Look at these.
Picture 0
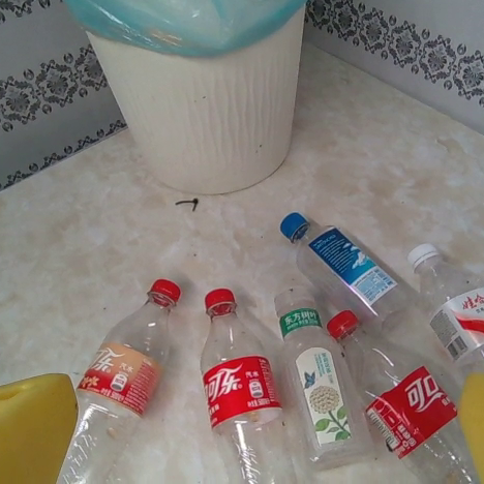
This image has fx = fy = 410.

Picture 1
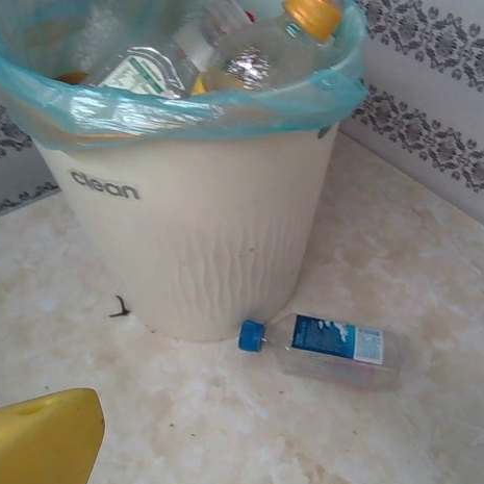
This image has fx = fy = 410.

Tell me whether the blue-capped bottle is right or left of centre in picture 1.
right
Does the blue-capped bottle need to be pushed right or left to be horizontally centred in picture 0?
left
